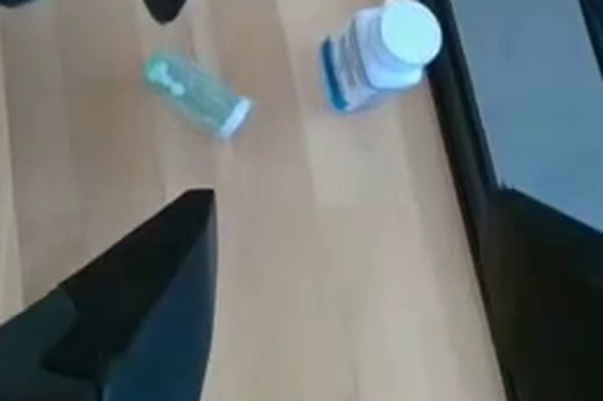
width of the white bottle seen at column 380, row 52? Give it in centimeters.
about 5.0 cm

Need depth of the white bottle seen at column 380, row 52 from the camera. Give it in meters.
about 0.424 m

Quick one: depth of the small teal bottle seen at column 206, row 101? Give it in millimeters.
about 450 mm

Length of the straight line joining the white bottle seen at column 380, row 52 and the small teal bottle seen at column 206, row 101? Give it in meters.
about 0.106 m

